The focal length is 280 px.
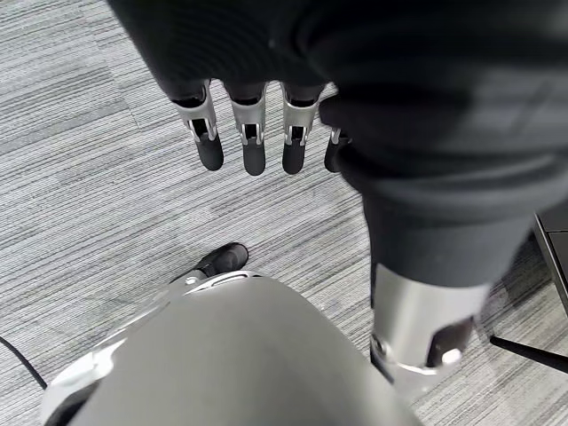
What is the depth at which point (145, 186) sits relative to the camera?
58.6cm

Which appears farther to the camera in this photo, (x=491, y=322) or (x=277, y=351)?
(x=491, y=322)

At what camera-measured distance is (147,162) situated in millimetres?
585

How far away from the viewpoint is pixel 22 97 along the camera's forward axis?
55.0cm

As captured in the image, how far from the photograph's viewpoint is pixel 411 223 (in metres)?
0.057

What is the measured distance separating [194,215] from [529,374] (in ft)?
3.286

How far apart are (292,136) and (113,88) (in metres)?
0.615

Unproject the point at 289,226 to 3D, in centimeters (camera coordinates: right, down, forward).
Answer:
(-0.2, -1.0, 63.7)

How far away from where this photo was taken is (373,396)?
0.076 m

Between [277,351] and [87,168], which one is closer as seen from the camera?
[277,351]

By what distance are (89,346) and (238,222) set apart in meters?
0.393

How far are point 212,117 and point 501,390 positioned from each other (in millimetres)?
988

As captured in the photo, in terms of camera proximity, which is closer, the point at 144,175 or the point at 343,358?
the point at 343,358

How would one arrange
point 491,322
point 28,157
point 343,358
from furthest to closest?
point 491,322, point 28,157, point 343,358

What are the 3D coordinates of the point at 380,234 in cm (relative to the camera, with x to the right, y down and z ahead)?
(2.1, 0.1, 6.5)

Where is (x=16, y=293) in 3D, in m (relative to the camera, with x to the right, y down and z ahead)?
(-0.547, 0.124, 0.536)

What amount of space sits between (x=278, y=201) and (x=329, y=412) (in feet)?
1.885

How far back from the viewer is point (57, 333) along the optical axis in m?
0.546

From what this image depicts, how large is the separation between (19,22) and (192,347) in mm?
847

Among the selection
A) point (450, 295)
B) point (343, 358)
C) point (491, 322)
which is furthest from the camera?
point (491, 322)

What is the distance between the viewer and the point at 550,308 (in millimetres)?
785

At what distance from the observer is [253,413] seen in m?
0.077

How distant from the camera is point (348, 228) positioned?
0.664 meters
